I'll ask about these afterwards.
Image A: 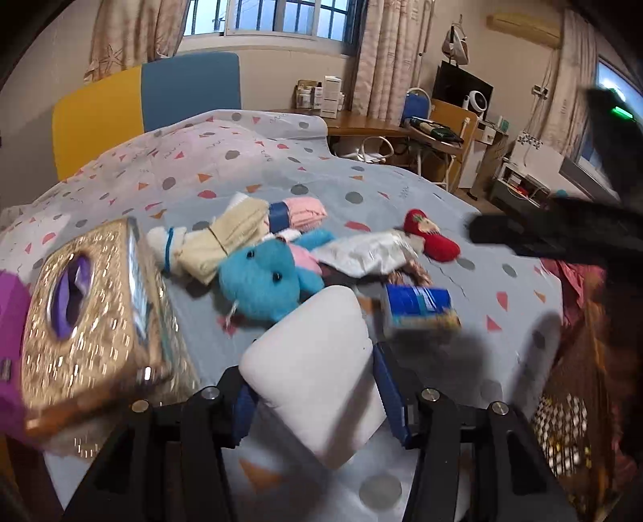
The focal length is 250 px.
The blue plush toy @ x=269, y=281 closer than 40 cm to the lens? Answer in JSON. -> {"result": true}
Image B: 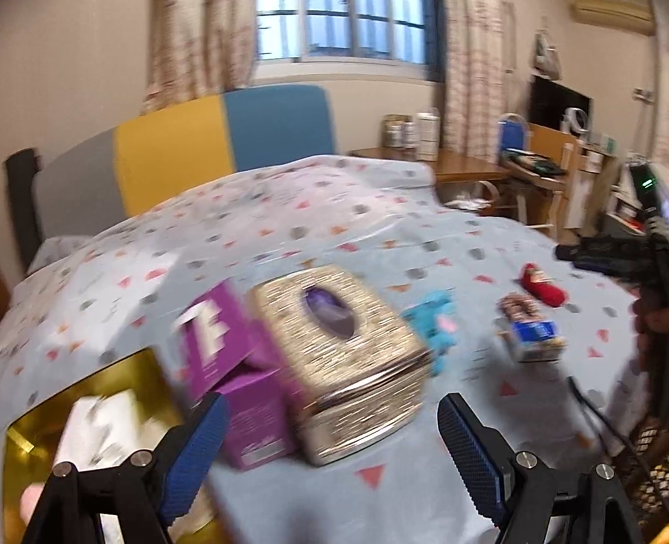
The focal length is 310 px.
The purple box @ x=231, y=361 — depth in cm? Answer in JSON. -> {"result_cm": 18.0}
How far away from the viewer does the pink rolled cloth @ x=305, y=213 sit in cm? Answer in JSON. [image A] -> {"result_cm": 31.2}
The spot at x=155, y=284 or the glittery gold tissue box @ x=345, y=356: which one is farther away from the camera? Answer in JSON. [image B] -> {"result": "spot at x=155, y=284"}
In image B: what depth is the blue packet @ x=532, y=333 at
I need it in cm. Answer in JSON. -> {"result_cm": 33.6}
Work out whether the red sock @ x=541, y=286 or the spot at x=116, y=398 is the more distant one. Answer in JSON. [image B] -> {"result": "red sock @ x=541, y=286"}
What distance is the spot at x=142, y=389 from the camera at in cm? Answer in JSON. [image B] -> {"result_cm": 30.8}
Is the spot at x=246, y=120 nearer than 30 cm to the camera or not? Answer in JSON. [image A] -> {"result": false}
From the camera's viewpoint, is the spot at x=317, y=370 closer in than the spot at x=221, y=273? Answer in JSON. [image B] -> {"result": true}
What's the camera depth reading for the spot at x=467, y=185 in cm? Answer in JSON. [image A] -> {"result_cm": 182.5}
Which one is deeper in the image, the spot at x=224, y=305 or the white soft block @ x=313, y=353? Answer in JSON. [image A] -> {"result": "spot at x=224, y=305"}
